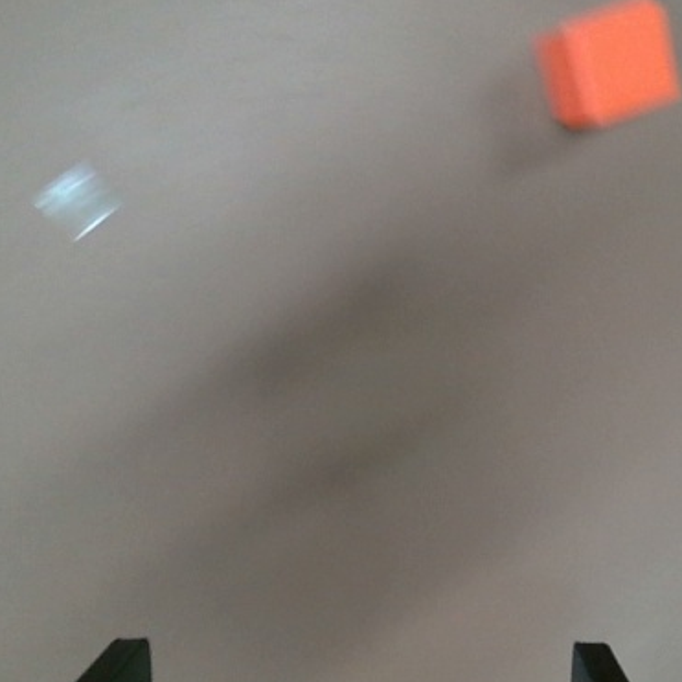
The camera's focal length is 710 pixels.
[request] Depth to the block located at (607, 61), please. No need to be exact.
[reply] The depth is 0.38 m.
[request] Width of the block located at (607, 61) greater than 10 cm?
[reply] no
